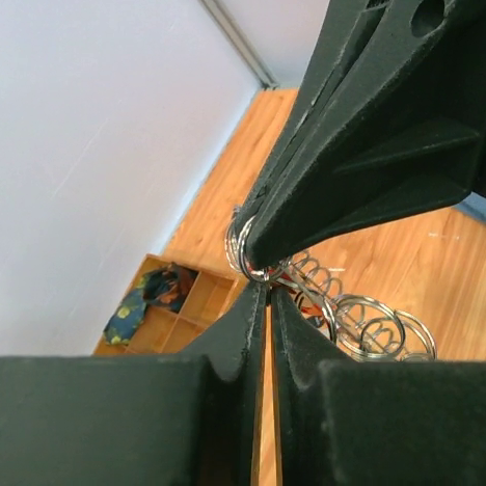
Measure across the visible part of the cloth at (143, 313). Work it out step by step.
Real size ≈ 17.7 cm
Edge pixels: (116, 344), (183, 268)
Size in the image = √((183 − 116)² + (344 − 268)²) = 101 px
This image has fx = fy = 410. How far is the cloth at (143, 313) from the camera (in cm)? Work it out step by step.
Distance from the camera = focal length × real size / size in the image = 410 × 17.7 / 101 = 71.9 cm
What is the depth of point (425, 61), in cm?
10.7
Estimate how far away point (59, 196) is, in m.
0.720
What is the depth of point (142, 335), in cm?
71.1
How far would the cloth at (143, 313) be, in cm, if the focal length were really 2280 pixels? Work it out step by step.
Distance from the camera = focal length × real size / size in the image = 2280 × 17.7 / 101 = 399.6 cm
